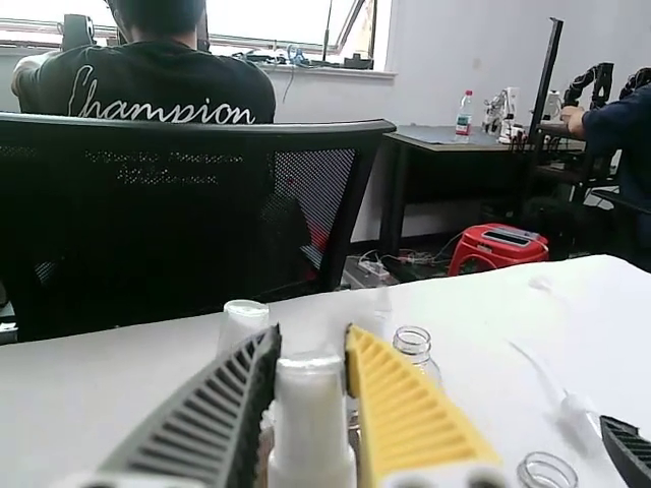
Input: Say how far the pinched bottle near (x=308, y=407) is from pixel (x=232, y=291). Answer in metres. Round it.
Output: Around 0.51 m, point to point.
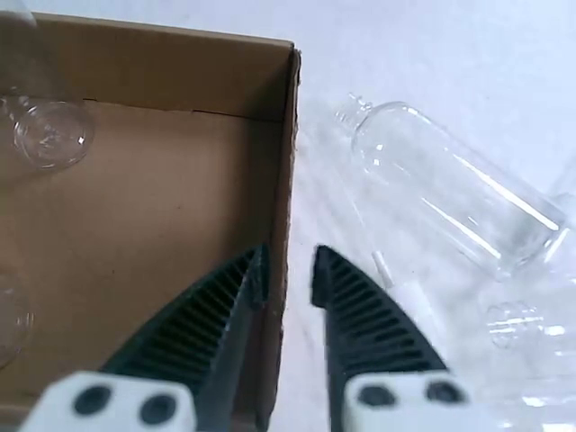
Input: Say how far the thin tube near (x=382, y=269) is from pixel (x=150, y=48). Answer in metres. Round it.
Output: Around 0.15 m, point to point.
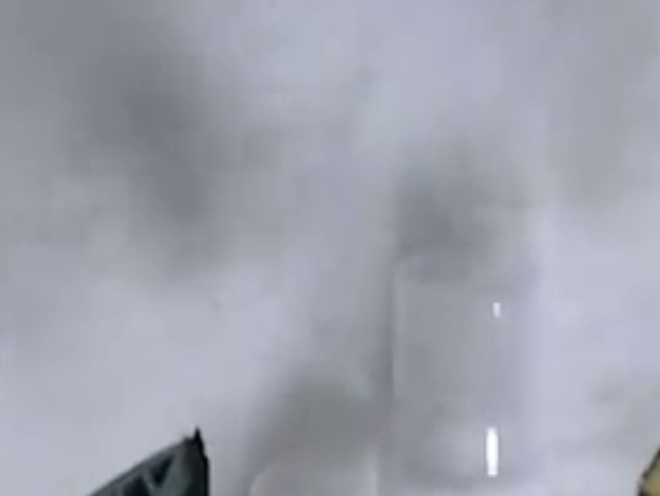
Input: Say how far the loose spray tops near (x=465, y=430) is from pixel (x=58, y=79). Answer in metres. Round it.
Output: Around 0.08 m, point to point.
